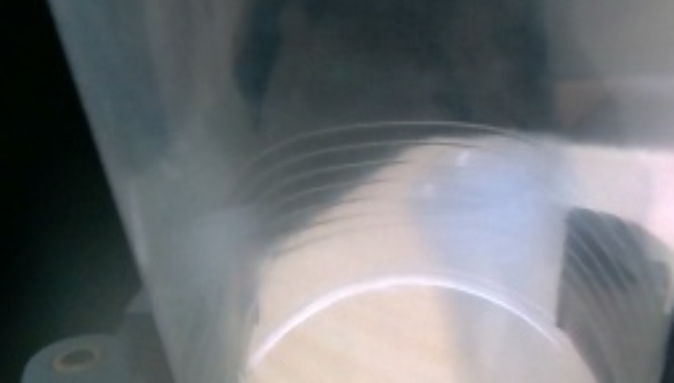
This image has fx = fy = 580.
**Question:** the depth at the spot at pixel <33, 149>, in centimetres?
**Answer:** Estimated at 117.0cm.

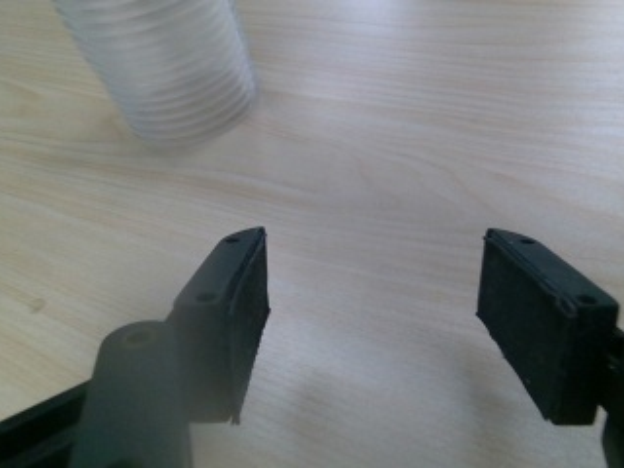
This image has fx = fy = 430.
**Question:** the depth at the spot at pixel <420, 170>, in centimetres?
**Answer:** Estimated at 16.6cm.

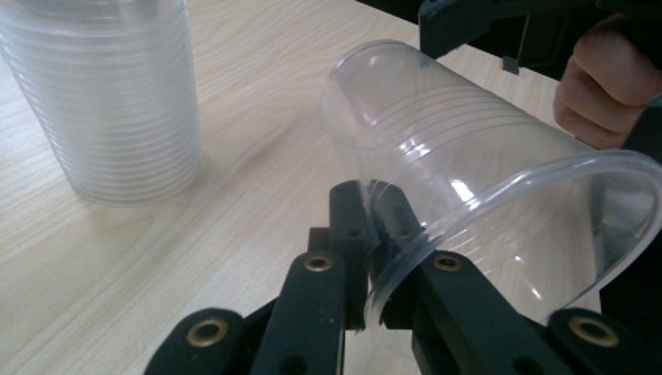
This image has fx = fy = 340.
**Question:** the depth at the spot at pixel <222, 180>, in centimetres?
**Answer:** Estimated at 20.6cm.

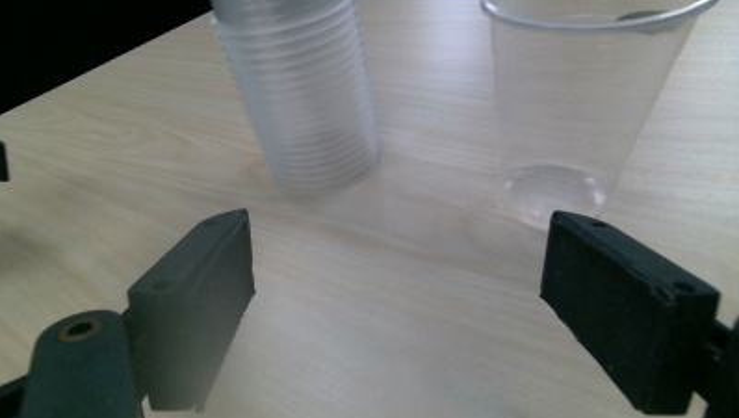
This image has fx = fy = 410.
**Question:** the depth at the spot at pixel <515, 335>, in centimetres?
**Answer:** Estimated at 14.8cm.

